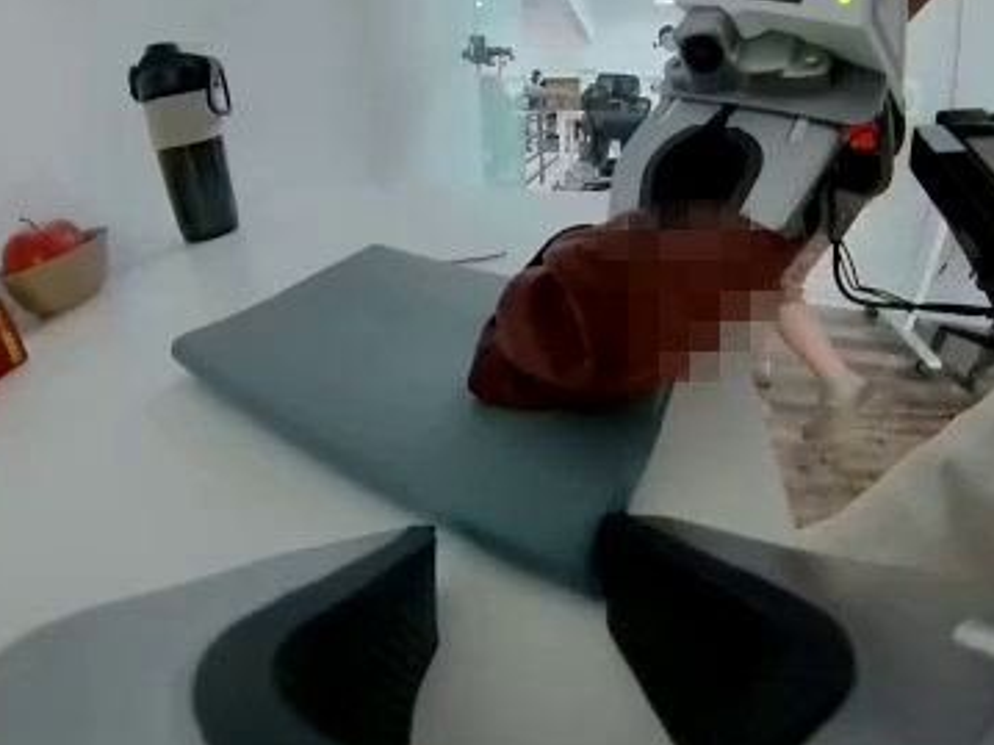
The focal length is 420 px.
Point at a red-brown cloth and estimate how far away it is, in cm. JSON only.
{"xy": [610, 314], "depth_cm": 12.5}
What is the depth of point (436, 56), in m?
0.998
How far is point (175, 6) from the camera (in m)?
0.377
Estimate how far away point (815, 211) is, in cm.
13.9
